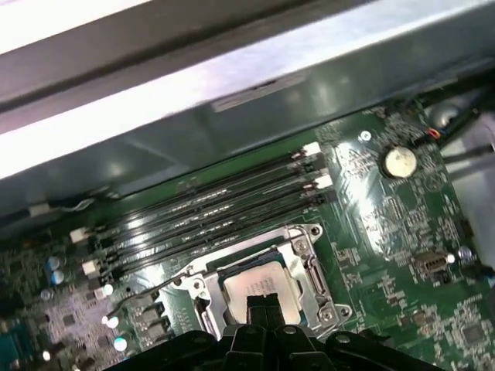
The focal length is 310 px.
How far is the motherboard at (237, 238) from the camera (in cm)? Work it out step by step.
Real size ≈ 29.8 cm
Edges: (16, 238), (474, 238)
Size in pixels = 474 − 16 = 458 px
Distance from the camera = focal length × real size ÷ size in pixels = 310 × 29.8 ÷ 458 = 20.2 cm
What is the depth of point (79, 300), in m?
0.196
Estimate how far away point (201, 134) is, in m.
0.119
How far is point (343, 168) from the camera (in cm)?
19.9
